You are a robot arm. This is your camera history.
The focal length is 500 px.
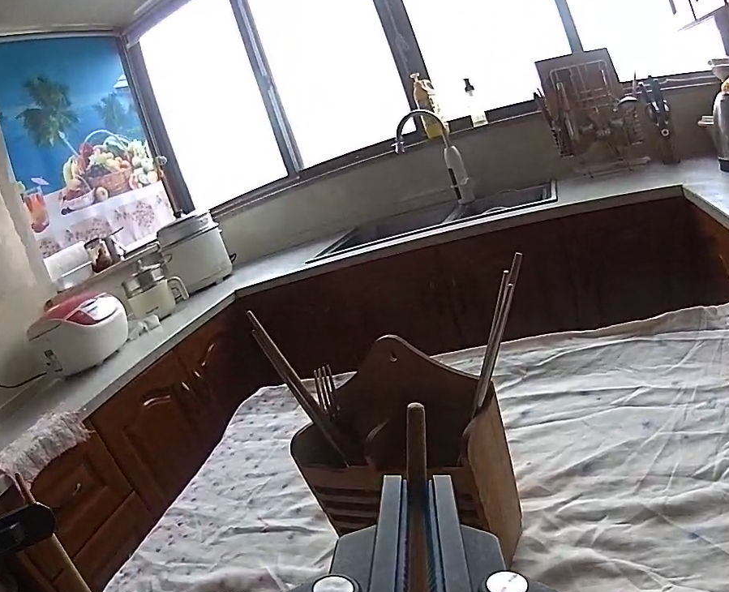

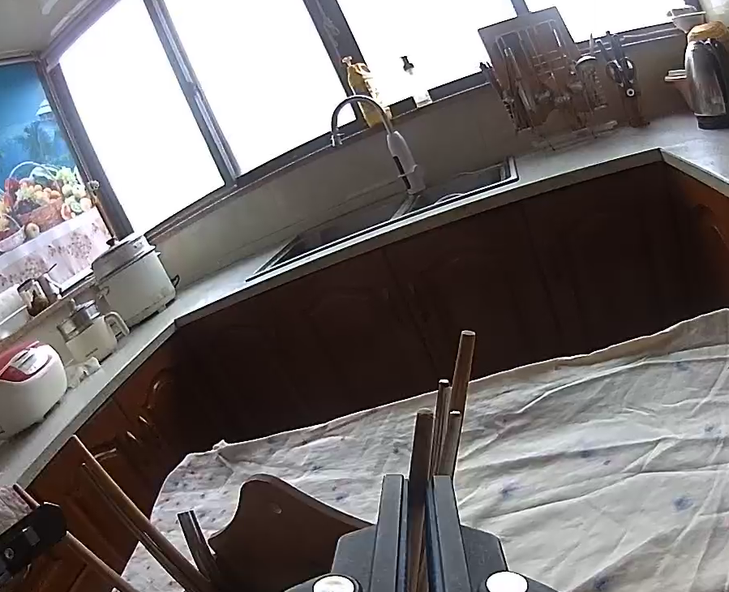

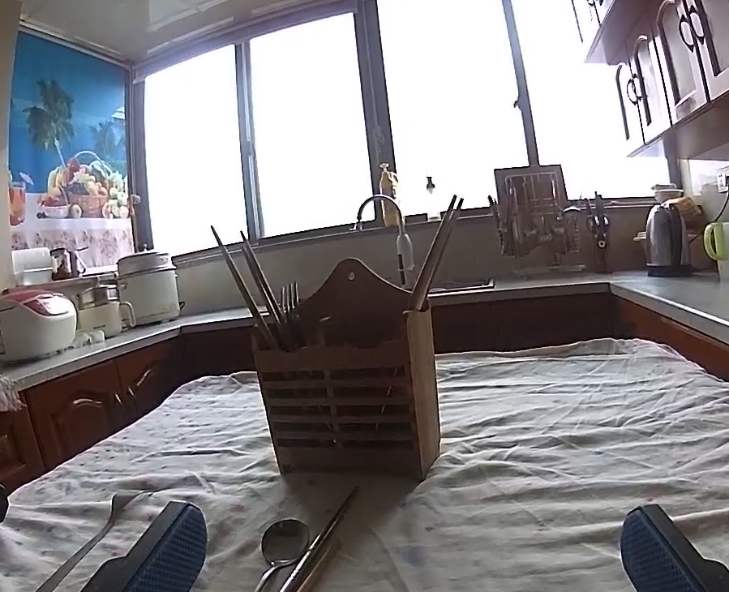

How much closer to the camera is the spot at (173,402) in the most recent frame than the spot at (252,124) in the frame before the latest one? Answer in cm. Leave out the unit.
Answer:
121.6
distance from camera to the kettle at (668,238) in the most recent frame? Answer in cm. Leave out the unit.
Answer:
129.8
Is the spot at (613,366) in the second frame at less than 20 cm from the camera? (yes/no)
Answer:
No
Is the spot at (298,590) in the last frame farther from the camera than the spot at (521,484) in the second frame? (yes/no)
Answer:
No
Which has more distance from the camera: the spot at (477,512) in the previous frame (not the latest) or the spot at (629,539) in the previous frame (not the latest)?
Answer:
spot at (477,512) in the previous frame (not the latest)
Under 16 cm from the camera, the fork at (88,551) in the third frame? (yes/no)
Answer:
No
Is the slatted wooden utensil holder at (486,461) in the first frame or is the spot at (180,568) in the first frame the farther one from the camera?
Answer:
spot at (180,568) in the first frame
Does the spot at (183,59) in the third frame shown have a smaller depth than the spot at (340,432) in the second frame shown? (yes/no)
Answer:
No
